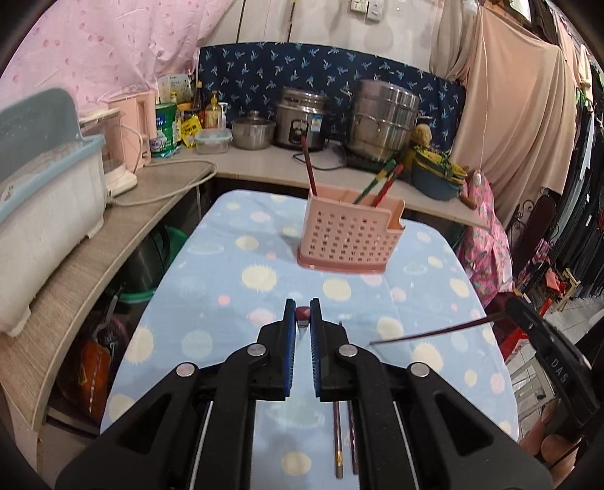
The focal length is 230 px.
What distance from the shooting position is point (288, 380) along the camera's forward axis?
2.64 inches

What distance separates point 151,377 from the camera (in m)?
0.22

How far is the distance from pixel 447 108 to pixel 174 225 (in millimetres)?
1366

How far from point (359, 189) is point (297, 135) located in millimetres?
365

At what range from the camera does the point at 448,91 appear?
842mm

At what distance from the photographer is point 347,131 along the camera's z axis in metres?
0.86

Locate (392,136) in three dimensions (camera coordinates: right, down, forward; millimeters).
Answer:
(337, -405, 756)

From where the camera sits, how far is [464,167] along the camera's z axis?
0.99 meters

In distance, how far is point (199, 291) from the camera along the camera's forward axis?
0.35 m

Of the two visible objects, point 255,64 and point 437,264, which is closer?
point 437,264

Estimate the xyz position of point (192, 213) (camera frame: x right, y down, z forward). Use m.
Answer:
(-0.377, -0.104, 0.729)

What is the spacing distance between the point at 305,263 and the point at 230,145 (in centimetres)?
71.8

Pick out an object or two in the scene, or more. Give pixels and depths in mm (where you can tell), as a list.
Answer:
- pink perforated basket (345, 241): 402 mm
- dark red chopstick (302, 314): 123 mm
- rice cooker (301, 121): 830 mm
- blue dotted tablecloth (227, 324): 313 mm
- white-and-blue bin (45, 212)

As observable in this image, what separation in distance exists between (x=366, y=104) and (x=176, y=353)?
0.91 m

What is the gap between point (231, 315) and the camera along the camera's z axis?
1.069 ft

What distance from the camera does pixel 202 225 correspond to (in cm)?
48.1

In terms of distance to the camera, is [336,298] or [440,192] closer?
[336,298]

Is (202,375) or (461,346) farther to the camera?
(461,346)
